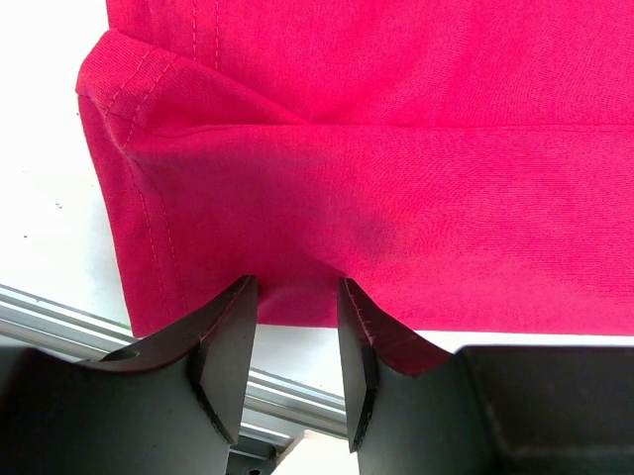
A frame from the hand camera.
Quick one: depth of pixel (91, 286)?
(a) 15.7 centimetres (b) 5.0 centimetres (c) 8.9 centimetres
a
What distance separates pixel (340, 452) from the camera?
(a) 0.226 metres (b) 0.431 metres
a
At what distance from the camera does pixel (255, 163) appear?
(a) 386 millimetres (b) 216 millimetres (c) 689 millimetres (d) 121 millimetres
d
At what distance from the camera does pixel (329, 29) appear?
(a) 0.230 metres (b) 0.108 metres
b
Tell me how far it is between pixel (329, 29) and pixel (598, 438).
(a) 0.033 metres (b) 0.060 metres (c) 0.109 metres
c
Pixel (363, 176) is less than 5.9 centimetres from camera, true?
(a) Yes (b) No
b
